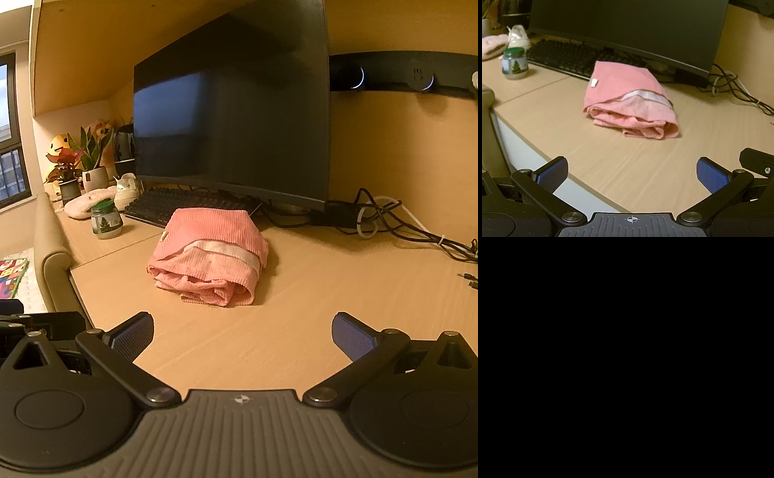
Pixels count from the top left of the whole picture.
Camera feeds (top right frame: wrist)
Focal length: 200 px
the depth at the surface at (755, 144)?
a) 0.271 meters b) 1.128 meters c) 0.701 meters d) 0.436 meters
d) 0.436 meters

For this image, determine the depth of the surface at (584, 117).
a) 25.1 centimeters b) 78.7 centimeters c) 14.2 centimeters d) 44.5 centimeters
d) 44.5 centimeters

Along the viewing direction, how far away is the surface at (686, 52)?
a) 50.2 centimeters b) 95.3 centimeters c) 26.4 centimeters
a) 50.2 centimeters

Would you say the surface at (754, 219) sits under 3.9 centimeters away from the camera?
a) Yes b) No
b) No

